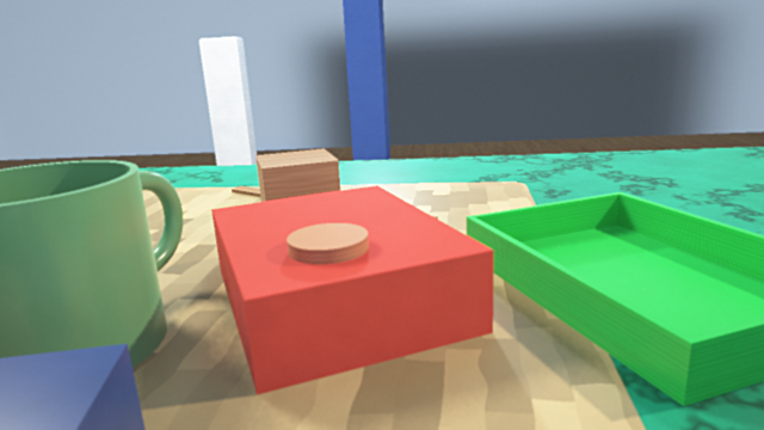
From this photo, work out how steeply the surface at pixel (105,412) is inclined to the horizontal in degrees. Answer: ~90°
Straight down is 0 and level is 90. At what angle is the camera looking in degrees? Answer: ~73°
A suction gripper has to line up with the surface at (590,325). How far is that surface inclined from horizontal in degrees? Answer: ~90°
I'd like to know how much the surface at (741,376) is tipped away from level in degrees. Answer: ~90°
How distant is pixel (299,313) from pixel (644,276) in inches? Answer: ~7 in
